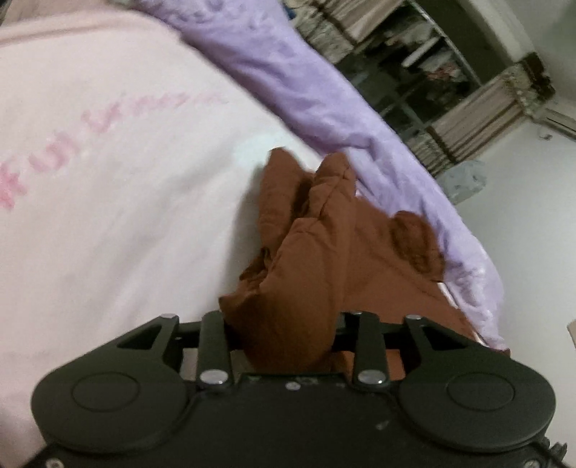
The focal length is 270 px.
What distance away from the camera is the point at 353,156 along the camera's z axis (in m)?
0.488

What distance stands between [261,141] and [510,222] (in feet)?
6.996

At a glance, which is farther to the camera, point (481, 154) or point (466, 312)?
point (481, 154)

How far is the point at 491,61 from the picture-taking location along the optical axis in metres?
1.846

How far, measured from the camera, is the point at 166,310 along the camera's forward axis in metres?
0.137

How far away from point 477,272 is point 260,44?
0.958 meters

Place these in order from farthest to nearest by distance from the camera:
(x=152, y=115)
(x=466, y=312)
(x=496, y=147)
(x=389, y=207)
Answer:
(x=496, y=147)
(x=466, y=312)
(x=389, y=207)
(x=152, y=115)

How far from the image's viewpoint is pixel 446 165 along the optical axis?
2222 millimetres

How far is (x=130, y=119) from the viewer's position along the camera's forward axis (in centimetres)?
18.6

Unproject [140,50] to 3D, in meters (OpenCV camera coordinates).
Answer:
(-0.205, -0.245, 0.249)

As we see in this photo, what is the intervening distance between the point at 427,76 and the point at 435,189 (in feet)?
8.267

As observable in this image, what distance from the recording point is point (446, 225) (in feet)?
2.346

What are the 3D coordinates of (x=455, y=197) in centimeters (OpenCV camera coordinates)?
(152.6, -33.8, 215.9)

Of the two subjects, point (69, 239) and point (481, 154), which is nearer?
point (69, 239)

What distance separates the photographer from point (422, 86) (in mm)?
2558

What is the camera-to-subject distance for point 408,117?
9.331 feet

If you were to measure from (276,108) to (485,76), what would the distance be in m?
3.052

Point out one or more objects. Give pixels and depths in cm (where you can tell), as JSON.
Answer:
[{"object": "crumpled lilac sheet", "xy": [324, 97], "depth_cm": 49.7}, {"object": "pale pink bedcover", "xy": [108, 202], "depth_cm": 14.0}, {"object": "rust-brown garment", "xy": [317, 245]}]
